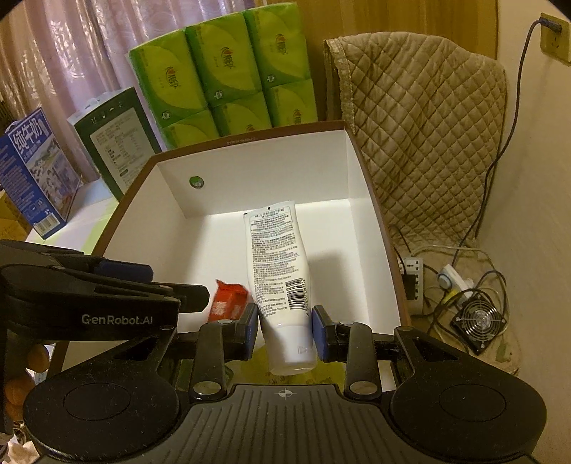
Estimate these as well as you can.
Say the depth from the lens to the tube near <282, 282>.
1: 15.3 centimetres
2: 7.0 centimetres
1

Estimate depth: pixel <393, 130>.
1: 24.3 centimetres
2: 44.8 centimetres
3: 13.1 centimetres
2

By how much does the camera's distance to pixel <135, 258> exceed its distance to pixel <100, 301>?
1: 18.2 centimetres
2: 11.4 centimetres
1

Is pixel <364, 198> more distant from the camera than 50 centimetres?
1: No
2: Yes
1

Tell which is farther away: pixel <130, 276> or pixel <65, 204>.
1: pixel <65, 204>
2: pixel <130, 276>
1

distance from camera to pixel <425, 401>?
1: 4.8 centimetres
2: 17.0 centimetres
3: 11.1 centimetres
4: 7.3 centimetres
1

